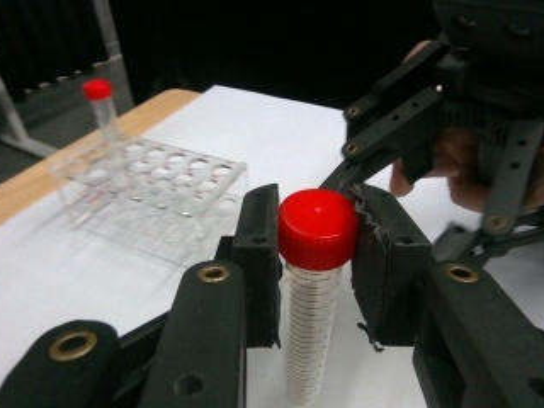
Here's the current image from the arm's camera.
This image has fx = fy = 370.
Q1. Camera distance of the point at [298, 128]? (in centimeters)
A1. 52.7 cm.

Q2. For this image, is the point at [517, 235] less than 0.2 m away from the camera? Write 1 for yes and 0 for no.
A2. 1

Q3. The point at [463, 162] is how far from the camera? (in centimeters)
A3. 21.2 cm.

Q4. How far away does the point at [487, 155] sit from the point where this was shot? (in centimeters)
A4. 19.0 cm.

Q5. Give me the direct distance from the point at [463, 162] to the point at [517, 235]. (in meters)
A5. 0.097 m.

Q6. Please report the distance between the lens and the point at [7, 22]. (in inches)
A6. 74.7 in.

